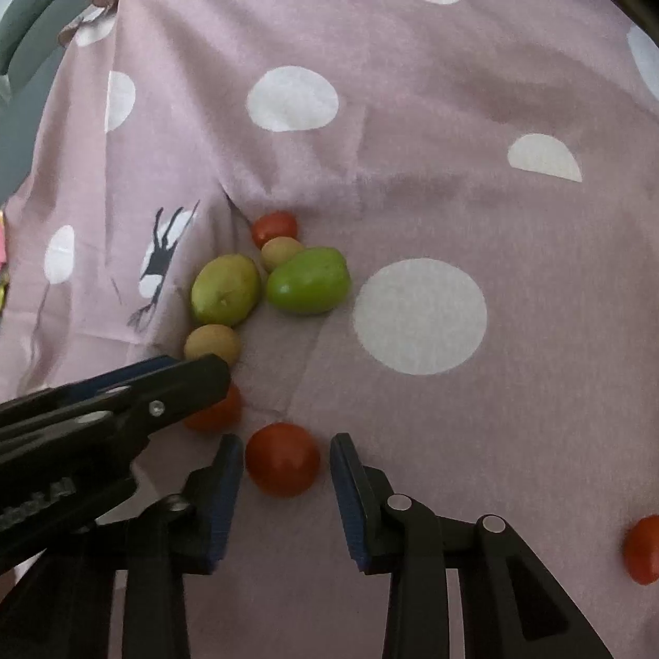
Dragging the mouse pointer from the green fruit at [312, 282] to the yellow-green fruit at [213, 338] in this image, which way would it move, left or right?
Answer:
left
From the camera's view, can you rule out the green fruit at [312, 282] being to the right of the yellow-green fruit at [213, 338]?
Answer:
no
